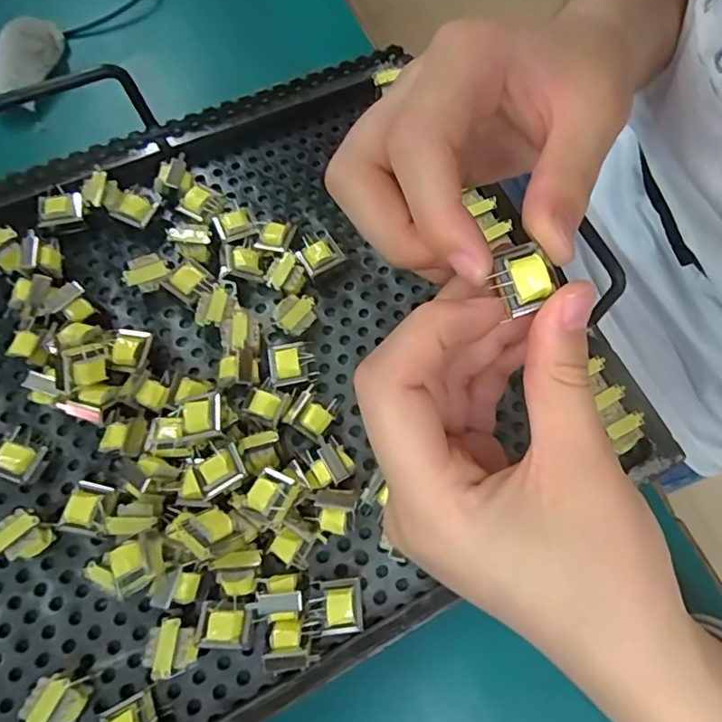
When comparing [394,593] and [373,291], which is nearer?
[394,593]

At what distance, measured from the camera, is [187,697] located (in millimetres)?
232

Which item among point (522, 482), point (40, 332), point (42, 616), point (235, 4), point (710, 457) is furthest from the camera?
point (235, 4)

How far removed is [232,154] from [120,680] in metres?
0.257

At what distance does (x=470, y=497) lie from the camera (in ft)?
0.470

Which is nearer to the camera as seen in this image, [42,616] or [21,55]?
[42,616]

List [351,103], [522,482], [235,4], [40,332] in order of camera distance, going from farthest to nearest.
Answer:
1. [235,4]
2. [351,103]
3. [40,332]
4. [522,482]

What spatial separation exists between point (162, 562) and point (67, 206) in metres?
0.182

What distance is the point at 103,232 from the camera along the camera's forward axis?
31.1 cm

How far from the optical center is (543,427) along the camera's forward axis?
5.98 inches

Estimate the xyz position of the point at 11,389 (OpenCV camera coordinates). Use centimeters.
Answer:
(-15.7, 1.2, 28.2)

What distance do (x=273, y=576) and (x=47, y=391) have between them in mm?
126

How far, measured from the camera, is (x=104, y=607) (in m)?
0.247

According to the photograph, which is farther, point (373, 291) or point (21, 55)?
point (21, 55)

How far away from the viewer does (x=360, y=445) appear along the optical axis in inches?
10.25

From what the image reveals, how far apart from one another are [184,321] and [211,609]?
0.134 metres

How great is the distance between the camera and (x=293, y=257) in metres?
0.277

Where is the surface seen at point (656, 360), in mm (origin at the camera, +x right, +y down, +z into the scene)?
(221, -1, 381)

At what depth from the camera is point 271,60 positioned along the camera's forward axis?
736 mm

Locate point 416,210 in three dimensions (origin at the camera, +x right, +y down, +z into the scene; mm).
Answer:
(17, -43, 154)

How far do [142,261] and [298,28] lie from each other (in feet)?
1.895

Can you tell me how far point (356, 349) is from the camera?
277 millimetres

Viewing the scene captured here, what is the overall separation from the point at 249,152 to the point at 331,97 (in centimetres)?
5.7
